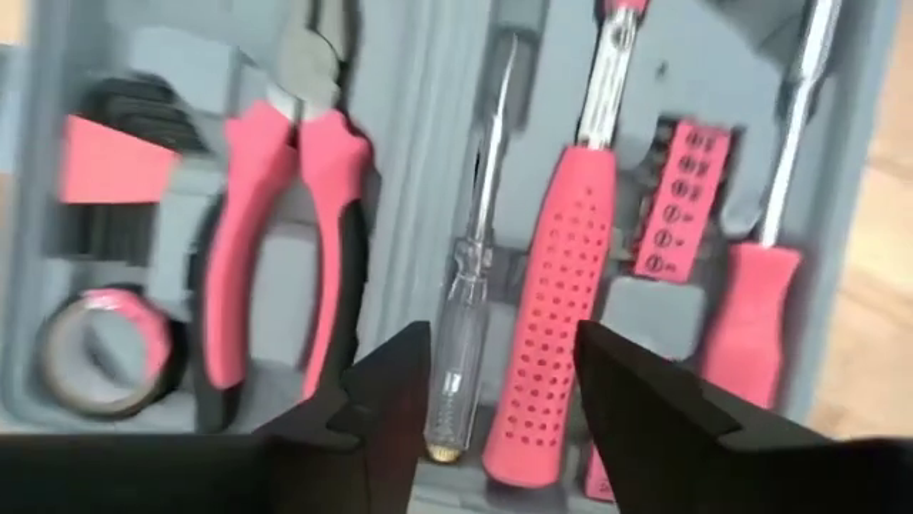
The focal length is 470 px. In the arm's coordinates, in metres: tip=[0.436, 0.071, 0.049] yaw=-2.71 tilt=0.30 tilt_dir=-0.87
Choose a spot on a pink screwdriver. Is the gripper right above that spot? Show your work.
Pink screwdriver: at (557, 286)
Going straight down, the gripper lands at: (502, 314)
Error right in the picture ≈ 0.016 m
Error up in the picture ≈ 0.009 m
Picture right, in the arm's axes = (cos(yaw), sin(yaw)) = (cos(-2.71), sin(-2.71)) = (-0.908, -0.418)
Picture up, in the arm's axes = (-sin(yaw), cos(yaw)) = (0.418, -0.908)
Move = error right × picture right + error up × picture up = 0.016 × (-0.908, -0.418) + 0.009 × (0.418, -0.908) = (-0.011, -0.015) m
Target = tip + move = (0.436, 0.071) + (-0.011, -0.015) = (0.425, 0.056) m
Distance to move = √((-0.011)² + (-0.015)²) = 0.019 m
Lined up (within 0.02 m)? 0.019 < 0.02, so yes
